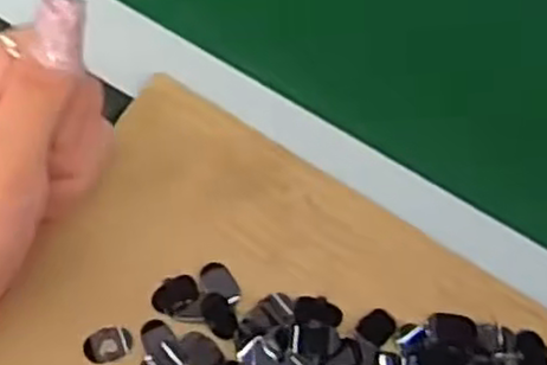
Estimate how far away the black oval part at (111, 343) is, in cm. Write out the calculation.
Endpoints: (82, 345), (133, 345)
Real size ≈ 2.1 cm
Size in the image = 133 − 82 = 51 px
Focal length ≈ 850 px
Distance = focal length × real size ÷ size in the image = 850 × 2.1 ÷ 51 = 35.0 cm
